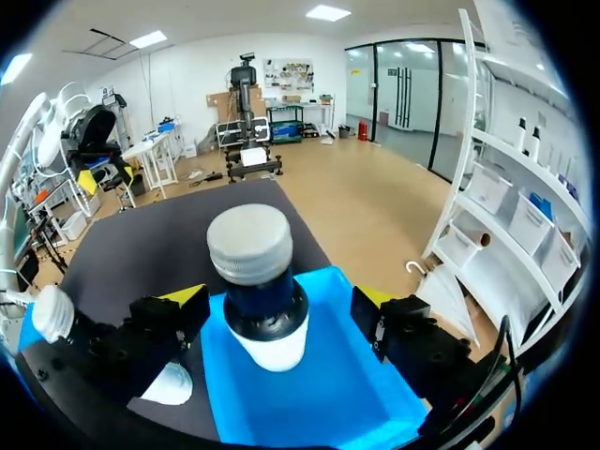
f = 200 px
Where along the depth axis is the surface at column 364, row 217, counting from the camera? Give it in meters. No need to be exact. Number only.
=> 1.75
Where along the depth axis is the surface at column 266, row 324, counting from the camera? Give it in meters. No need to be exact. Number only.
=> 0.11
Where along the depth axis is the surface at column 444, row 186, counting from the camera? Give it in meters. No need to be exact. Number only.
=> 2.22
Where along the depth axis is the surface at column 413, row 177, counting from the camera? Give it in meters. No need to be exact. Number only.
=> 2.42
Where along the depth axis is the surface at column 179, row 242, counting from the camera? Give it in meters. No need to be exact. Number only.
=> 0.38
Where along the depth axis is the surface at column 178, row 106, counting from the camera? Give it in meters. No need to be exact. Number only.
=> 3.09
